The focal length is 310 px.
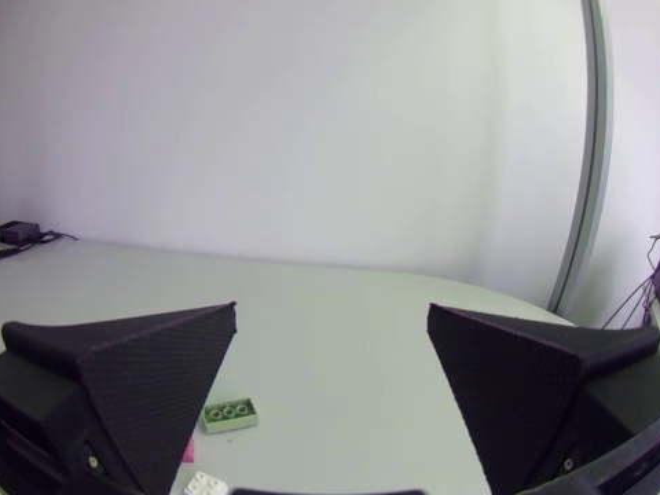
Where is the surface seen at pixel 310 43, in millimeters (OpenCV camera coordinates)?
(-50, -480, 625)

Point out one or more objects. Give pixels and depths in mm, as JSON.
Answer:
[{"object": "lime long brick", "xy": [227, 414], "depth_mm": 317}]

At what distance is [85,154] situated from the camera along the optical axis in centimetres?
73.1

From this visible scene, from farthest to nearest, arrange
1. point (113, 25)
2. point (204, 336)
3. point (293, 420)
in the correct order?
point (113, 25) → point (293, 420) → point (204, 336)

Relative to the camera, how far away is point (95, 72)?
63.8 centimetres

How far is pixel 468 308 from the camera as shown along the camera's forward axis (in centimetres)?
61.8

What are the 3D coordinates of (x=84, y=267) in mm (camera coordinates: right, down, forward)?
(-653, 63, 645)

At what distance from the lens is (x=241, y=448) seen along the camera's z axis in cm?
28.6

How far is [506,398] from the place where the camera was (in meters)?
0.06

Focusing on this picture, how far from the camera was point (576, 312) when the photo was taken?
86.2cm

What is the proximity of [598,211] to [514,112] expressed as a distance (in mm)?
340

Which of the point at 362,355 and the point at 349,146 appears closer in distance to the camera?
the point at 362,355

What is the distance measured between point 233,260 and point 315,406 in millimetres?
519

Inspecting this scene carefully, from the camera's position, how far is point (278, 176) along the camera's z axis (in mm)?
741

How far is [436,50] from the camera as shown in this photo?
0.62 meters

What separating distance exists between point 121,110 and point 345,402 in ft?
2.97

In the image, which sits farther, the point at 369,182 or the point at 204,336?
the point at 369,182

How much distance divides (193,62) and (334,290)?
2.195 ft
